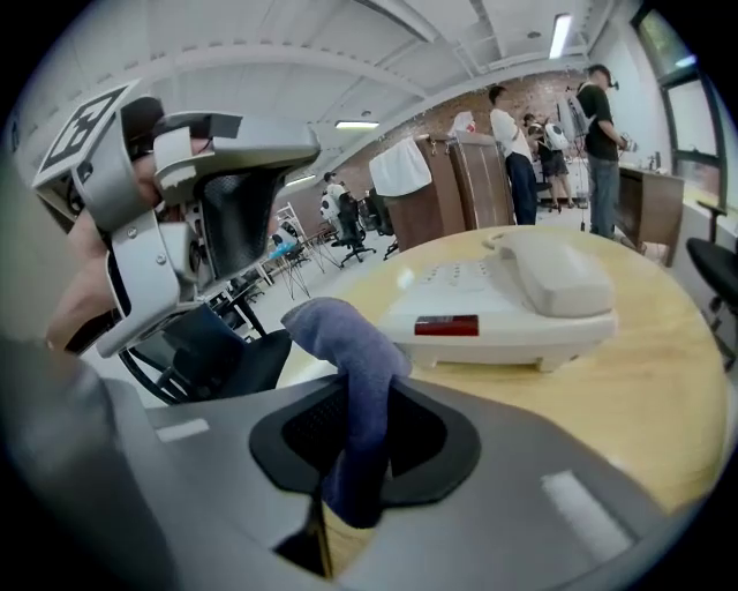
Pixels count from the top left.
The 3D distance between the surface at (495, 242) and the surface at (323, 264) comes to 356.5 cm.
The estimated distance from the surface at (242, 260) to the surface at (279, 141) is 8.1 cm.
Depth comparison of the surface at (346, 204) and the surface at (242, 260): the farther is the surface at (346, 204).
